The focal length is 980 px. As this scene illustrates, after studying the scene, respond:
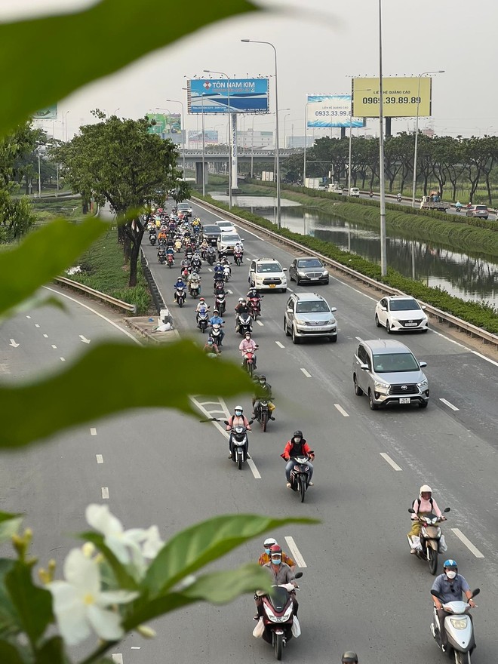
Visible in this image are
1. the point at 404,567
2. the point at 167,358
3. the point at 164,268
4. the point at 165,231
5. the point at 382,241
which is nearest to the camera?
the point at 167,358

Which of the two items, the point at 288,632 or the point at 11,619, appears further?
the point at 288,632

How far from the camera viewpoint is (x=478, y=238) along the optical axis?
3024 inches

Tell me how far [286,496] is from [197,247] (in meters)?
44.5

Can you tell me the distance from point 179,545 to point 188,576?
6 centimetres

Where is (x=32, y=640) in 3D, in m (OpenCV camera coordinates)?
(-0.27, 0.39, 1.24)

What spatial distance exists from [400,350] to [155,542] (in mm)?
26165

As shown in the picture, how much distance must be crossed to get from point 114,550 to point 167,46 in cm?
62

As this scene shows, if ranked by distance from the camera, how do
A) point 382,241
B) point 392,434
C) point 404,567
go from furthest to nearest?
point 382,241, point 392,434, point 404,567

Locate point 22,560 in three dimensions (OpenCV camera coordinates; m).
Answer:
(-0.29, 0.29, 1.26)

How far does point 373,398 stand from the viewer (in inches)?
1024

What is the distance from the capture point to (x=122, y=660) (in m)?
12.6

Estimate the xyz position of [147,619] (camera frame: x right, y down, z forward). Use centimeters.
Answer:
(-13, 36, 124)

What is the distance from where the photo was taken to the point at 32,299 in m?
1.26

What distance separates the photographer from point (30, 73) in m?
1.03

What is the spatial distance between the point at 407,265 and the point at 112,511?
4962 centimetres

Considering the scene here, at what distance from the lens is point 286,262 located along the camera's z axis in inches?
2330

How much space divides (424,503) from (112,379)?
1578cm

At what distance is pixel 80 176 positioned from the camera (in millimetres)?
48000

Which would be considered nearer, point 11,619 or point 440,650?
point 11,619

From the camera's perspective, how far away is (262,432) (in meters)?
24.7

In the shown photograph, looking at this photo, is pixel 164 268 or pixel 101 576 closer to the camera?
pixel 101 576

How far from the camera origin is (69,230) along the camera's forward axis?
1160 mm
